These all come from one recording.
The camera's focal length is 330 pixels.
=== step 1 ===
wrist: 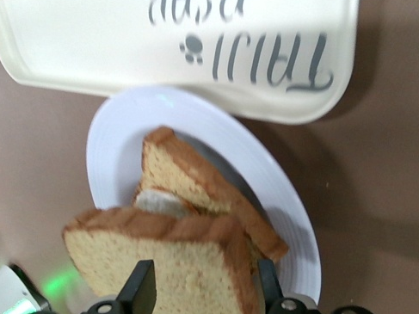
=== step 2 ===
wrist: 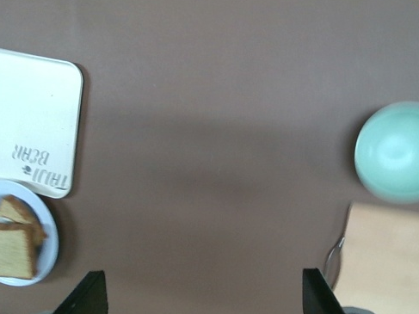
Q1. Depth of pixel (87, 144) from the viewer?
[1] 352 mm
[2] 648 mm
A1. [2] 648 mm

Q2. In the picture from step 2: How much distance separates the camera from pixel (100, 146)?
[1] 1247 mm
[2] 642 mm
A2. [2] 642 mm

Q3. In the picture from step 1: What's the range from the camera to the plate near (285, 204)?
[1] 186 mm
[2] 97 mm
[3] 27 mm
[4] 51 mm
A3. [1] 186 mm

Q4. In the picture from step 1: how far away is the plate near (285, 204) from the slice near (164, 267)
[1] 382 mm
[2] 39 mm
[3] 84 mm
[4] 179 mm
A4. [3] 84 mm

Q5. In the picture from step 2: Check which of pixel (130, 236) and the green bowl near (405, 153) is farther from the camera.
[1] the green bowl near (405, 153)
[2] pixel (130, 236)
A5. [2] pixel (130, 236)

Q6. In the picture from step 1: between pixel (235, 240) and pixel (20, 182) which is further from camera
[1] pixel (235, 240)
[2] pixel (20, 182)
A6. [2] pixel (20, 182)

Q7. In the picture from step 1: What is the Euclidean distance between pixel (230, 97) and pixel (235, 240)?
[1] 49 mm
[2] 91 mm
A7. [2] 91 mm

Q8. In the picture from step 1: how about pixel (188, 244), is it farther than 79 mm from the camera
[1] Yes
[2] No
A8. [1] Yes

